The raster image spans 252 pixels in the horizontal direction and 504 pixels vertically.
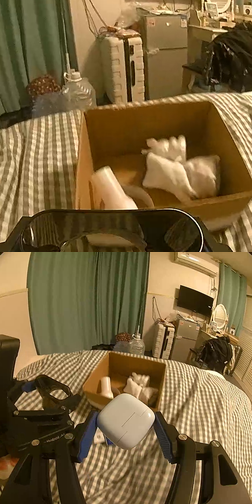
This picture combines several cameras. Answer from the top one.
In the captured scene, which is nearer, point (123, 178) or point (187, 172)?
point (187, 172)

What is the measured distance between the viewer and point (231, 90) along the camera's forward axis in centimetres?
143.9

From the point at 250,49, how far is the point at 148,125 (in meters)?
1.219

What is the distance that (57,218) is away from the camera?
0.089 meters

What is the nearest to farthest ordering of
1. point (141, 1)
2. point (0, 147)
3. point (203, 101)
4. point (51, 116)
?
1. point (203, 101)
2. point (0, 147)
3. point (51, 116)
4. point (141, 1)

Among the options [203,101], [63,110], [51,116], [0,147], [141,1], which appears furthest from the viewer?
[141,1]

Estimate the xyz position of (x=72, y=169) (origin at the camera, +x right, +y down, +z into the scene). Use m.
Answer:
(-0.095, 0.075, 0.406)

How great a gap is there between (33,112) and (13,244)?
1.806 metres

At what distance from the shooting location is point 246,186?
27.5cm

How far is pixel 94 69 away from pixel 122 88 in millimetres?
457

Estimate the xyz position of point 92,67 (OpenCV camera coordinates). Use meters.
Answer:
(-0.316, -0.563, 2.233)

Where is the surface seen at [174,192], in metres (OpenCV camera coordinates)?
(0.074, 0.097, 0.343)

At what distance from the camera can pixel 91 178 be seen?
0.333 m

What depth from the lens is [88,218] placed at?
0.303 feet

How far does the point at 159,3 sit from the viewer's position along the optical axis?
210.1 centimetres

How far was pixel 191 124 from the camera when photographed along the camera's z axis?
16.10 inches

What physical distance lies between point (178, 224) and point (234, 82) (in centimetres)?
148.4

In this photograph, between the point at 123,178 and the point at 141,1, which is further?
the point at 141,1

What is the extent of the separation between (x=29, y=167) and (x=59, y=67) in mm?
1984

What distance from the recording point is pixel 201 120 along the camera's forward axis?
1.325 feet

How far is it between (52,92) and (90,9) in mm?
839

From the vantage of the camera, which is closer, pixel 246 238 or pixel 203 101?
pixel 246 238

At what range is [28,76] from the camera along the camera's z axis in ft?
7.058
